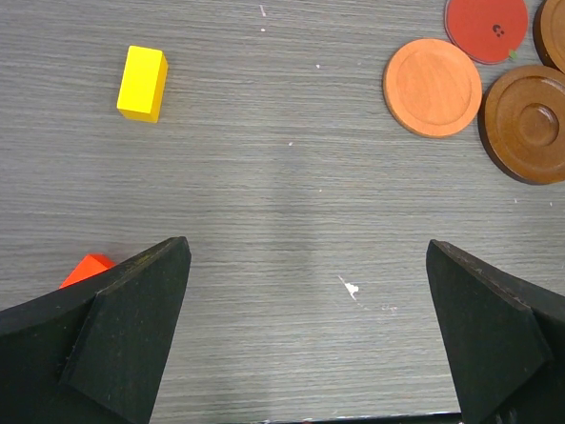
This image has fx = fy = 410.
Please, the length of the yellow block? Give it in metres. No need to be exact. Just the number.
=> 0.05
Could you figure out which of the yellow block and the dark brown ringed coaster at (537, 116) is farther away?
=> dark brown ringed coaster
